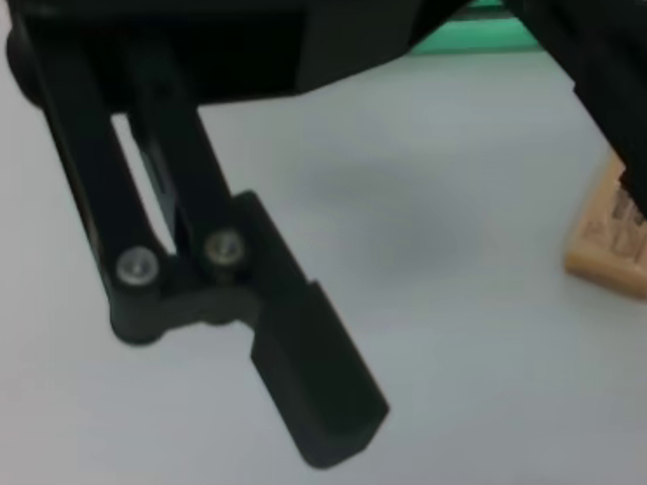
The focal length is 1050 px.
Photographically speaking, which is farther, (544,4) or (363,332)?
(363,332)

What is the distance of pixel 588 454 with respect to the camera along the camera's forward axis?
0.221 metres

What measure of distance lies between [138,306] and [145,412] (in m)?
0.124

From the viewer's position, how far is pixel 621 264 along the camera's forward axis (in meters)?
0.229

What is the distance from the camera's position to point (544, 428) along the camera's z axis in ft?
0.738

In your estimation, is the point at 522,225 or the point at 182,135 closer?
the point at 182,135

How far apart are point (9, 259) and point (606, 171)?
14.5cm

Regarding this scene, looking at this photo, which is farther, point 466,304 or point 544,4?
point 466,304

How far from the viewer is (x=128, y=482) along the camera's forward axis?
23.4 cm

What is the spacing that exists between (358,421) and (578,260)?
0.415 feet

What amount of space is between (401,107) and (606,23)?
0.123 meters

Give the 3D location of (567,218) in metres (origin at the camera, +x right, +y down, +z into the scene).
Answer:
(0.058, -0.006, 0.248)

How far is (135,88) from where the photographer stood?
5.29 inches

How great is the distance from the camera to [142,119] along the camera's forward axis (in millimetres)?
134

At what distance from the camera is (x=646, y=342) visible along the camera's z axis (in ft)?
0.755

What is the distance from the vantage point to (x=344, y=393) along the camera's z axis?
4.79 inches

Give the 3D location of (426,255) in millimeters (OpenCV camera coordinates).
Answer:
(24, 3, 249)
